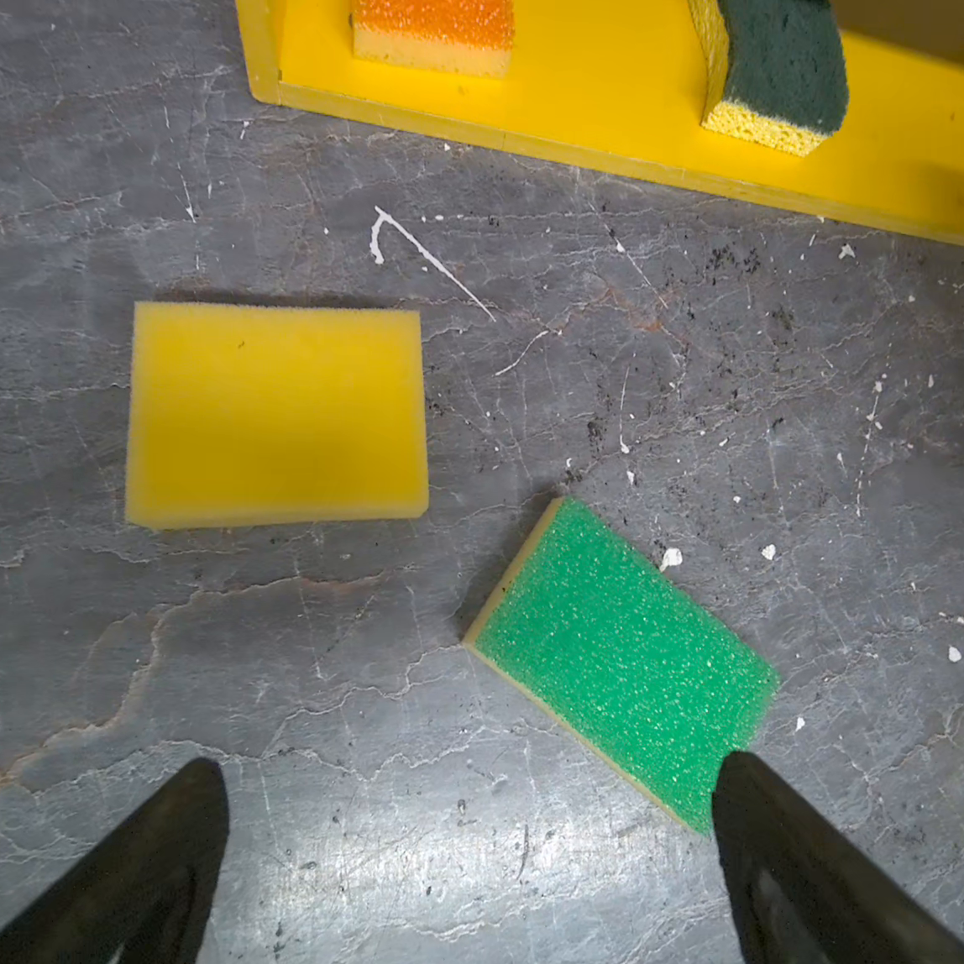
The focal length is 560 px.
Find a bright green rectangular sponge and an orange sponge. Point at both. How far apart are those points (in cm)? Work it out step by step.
Bright green rectangular sponge: pixel (611, 649), depth ≈ 21.9 cm
Orange sponge: pixel (432, 33), depth ≈ 23.8 cm
Difference across the image ≈ 24.8 cm
Depth difference = 23.8 - 21.9 = 1.9 cm
Total distance = sqrt(difference across the image^2 + depth difference^2) = sqrt(24.8^2 + 1.9^2) = 24.9 cm
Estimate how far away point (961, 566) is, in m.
0.291
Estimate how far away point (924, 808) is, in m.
0.261
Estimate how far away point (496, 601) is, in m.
0.219
